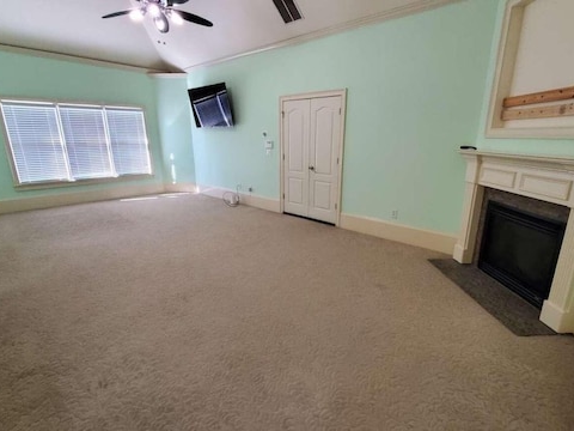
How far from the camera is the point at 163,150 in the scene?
23.6 ft

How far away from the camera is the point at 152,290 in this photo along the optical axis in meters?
2.68

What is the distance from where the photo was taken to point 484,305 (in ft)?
7.91

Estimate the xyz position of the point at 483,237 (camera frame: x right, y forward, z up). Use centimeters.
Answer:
(218, 304, -25)

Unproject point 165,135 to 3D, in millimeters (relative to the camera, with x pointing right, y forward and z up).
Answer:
(-3098, 7071, 2031)

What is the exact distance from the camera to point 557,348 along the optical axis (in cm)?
191

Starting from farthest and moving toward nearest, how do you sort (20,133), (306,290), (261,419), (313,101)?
(20,133), (313,101), (306,290), (261,419)

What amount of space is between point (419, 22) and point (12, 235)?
6236 mm

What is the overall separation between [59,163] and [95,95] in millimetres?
1651

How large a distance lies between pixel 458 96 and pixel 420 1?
115 centimetres

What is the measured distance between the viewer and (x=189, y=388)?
1.63m

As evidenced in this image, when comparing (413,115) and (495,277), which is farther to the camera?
(413,115)

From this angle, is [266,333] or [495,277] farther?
[495,277]

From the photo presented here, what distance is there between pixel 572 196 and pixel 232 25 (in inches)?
200

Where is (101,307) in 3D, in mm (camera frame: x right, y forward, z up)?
(-1614, 2409, -795)

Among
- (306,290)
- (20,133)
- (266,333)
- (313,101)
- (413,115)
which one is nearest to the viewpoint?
(266,333)

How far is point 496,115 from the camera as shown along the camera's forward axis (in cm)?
282

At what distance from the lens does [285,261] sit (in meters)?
3.29

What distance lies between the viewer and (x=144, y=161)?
7014mm

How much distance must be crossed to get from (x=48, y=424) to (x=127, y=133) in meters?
6.60

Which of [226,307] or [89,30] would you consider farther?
[89,30]

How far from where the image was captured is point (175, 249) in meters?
3.64

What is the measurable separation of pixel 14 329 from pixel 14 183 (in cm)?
474
